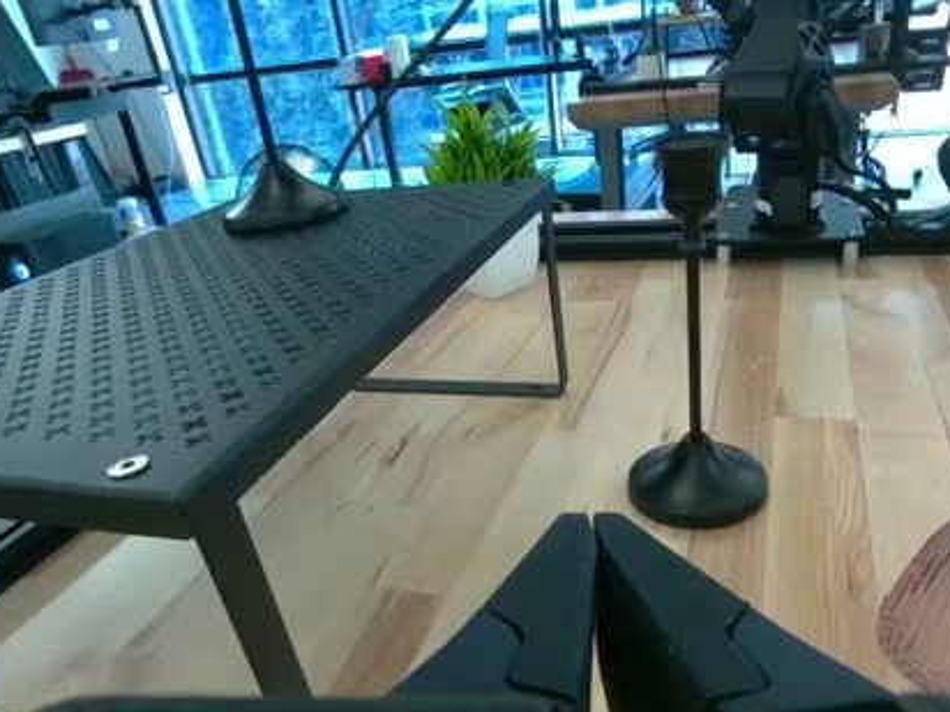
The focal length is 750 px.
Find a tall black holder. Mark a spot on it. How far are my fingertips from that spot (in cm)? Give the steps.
Where the fingertips would meet: at (596, 552), depth ≈ 11.0 cm
Tall black holder: at (697, 482), depth ≈ 37.2 cm
Forward = object depth - fingertip depth = 37.2 - 11.0 = 26.2 cm
Right of the fingertips ≈ 7.5 cm
Down from the fingertips ≈ 1.1 cm
Straight-line distance = √(forward² + right² + down²) = √(26.2² + 7.5² + 1.1²) = 27.3 cm
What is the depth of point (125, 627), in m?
0.343
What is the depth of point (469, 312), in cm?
66.4
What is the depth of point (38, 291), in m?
0.349
